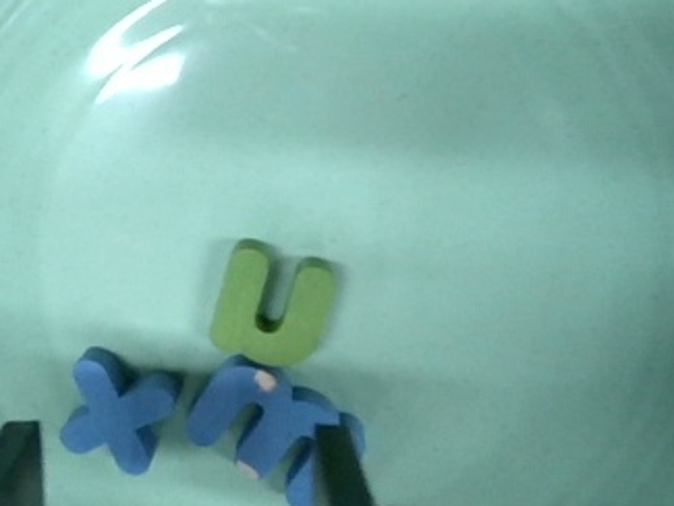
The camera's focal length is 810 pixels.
**How far from the camera would you say the spot at (104, 198) is in cm?**
17.3

**So how far away from us is the blue cross @ (121, 411) in this picture in cm?**
18.0

**Tell me the distance from the viewpoint to the spot at (173, 268). (in cm)**
17.8

**What is the depth value of the spot at (403, 152) in cm?**
17.3

**Find the distance between the spot at (419, 407) and the camera. (in cm)**
18.7

